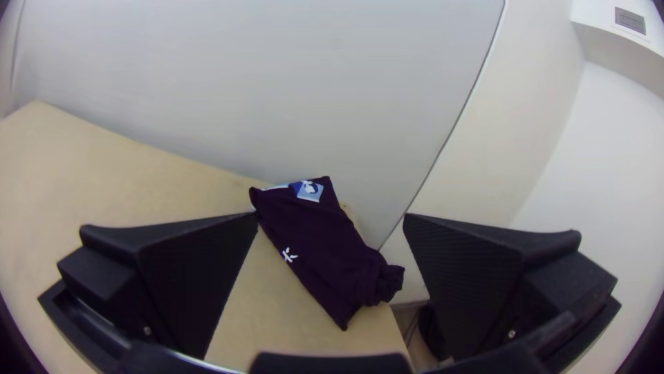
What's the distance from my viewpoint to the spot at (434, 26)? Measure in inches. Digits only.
21.3

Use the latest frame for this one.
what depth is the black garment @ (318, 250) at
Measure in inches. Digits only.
14.4

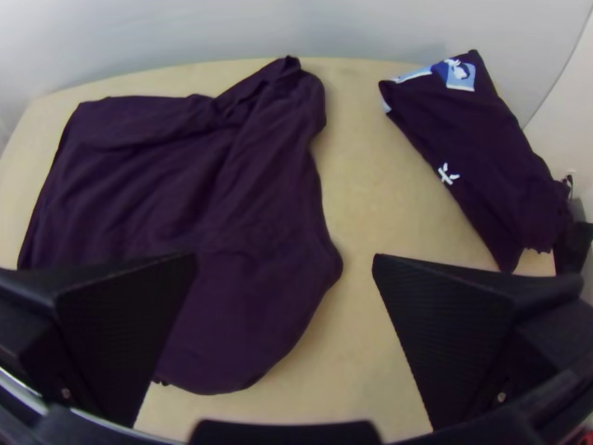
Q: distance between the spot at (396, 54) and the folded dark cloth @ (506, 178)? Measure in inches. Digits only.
13.9

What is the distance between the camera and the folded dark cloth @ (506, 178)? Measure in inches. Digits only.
10.4

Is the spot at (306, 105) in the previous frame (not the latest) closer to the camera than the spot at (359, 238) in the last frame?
nope

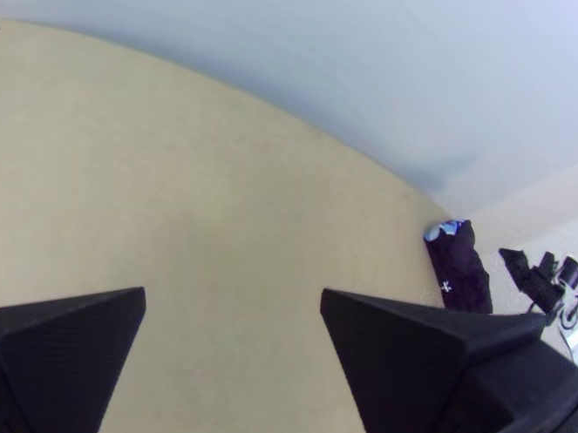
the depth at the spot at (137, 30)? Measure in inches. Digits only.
13.6

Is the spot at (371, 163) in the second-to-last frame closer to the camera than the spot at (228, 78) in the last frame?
yep

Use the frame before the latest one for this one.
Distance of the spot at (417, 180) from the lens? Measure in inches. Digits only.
13.5

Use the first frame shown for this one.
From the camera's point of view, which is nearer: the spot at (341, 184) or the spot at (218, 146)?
spot at (218, 146)

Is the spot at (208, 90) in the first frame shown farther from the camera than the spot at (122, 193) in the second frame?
yep

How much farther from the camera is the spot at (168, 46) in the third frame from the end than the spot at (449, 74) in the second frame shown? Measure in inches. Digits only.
5.1

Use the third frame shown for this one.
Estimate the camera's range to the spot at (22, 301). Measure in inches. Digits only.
7.4

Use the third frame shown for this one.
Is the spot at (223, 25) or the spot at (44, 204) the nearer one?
spot at (44, 204)

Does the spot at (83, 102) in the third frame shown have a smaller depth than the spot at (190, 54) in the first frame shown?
yep

